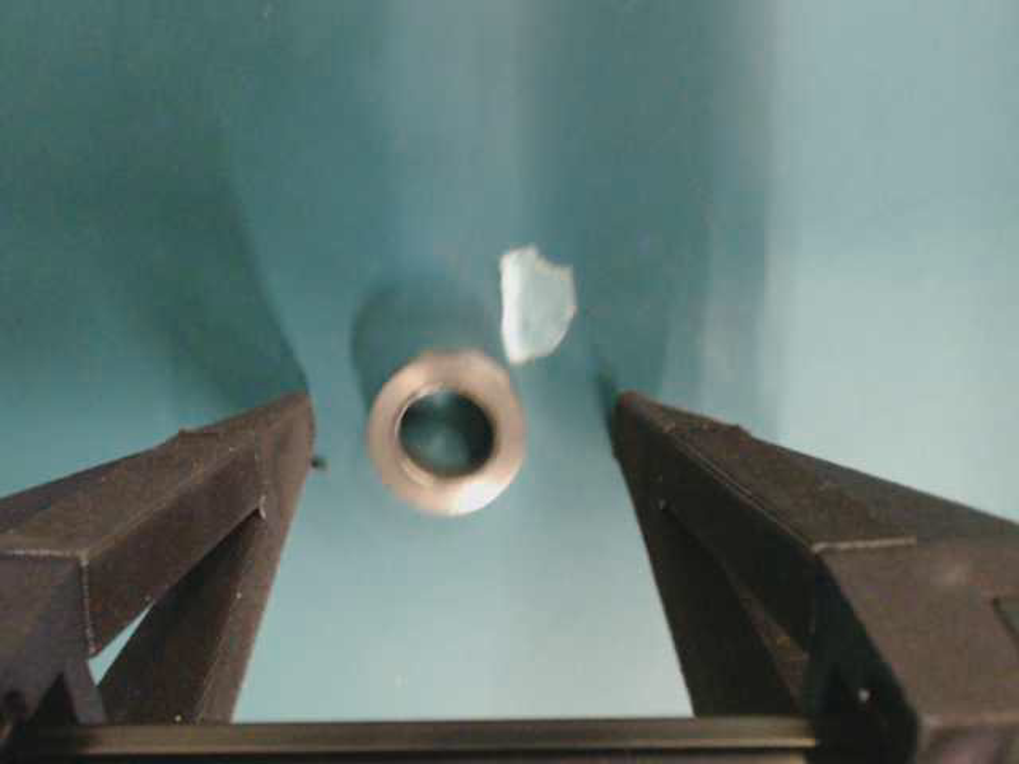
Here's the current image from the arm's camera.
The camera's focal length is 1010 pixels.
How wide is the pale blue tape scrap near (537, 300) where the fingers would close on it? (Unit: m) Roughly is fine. 0.01 m
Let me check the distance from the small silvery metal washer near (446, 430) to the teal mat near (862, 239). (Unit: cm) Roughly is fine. 7 cm
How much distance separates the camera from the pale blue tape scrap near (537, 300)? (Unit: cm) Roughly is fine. 15 cm
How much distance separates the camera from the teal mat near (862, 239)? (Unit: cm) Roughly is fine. 15 cm
